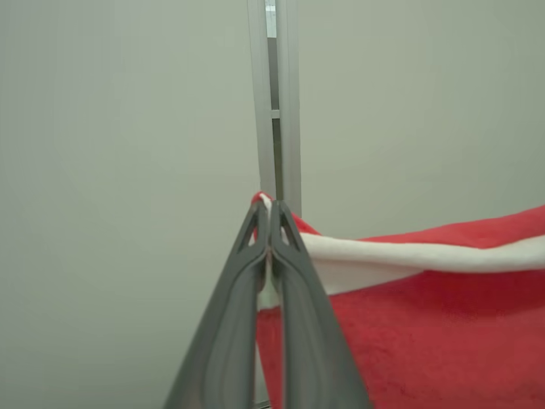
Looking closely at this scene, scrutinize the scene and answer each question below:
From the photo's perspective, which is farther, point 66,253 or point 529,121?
point 529,121

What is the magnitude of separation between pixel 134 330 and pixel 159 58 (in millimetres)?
518

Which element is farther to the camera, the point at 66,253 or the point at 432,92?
the point at 432,92

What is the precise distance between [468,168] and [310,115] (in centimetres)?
42.4

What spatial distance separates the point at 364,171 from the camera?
59.5 centimetres

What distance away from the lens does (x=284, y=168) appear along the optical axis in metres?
0.551

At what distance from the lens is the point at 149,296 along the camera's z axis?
53.5 centimetres

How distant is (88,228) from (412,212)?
677 mm

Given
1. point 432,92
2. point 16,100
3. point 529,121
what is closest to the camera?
point 16,100

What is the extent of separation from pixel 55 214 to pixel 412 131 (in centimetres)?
72.3

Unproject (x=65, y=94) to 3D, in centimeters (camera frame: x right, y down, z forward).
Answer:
(-34.1, -18.3, 42.5)

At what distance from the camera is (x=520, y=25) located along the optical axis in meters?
0.621

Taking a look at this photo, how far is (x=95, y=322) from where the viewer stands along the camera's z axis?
1.701 feet

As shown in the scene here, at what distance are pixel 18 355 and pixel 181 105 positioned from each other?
57.2 centimetres

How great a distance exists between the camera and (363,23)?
525 millimetres

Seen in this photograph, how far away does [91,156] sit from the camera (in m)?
0.455

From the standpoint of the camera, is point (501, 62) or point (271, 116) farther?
point (501, 62)

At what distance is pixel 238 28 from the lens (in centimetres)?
47.0

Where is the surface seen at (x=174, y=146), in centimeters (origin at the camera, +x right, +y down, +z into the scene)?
(-17.5, -10.6, 48.7)

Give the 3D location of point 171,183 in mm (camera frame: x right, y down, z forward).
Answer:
(-185, -40, 500)

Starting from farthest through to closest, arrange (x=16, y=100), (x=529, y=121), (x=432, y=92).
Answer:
(x=529, y=121) > (x=432, y=92) > (x=16, y=100)

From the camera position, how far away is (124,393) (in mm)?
567

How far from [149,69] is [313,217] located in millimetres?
416
